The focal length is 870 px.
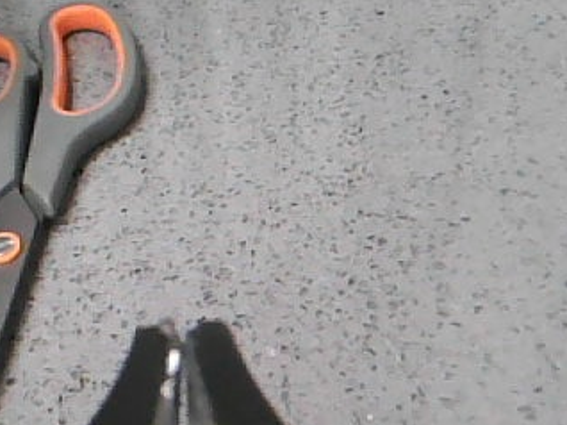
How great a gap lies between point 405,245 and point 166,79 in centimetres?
10.8

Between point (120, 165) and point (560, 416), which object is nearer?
point (560, 416)

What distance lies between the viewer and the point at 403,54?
31.2 centimetres

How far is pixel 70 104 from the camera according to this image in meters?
0.292

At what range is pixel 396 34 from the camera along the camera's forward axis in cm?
31.9

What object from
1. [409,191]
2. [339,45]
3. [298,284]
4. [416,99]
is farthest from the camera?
[339,45]

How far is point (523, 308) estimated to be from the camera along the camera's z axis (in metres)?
0.237

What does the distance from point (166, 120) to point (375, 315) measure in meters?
0.101

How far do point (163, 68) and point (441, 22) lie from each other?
10.3 centimetres

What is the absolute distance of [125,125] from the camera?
0.944ft

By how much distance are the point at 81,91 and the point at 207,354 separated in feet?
0.699

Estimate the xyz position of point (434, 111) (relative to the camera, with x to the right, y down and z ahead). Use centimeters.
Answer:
(4.9, -3.3, 29.0)

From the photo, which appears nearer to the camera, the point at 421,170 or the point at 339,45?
the point at 421,170

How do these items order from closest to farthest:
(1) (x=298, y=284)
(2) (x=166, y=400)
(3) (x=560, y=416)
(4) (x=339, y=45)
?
(2) (x=166, y=400)
(3) (x=560, y=416)
(1) (x=298, y=284)
(4) (x=339, y=45)

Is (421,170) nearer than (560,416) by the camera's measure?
No

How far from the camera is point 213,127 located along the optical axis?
0.940 feet

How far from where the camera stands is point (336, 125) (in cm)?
28.6

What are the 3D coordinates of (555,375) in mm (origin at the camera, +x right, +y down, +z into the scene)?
(64, 39, 223)

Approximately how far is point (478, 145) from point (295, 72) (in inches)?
2.68

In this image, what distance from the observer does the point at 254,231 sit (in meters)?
0.255

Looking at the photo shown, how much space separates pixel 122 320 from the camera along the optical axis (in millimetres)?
234

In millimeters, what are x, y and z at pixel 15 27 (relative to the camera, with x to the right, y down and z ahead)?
(-104, -72, 328)

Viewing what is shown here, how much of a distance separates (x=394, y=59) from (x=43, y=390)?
166mm
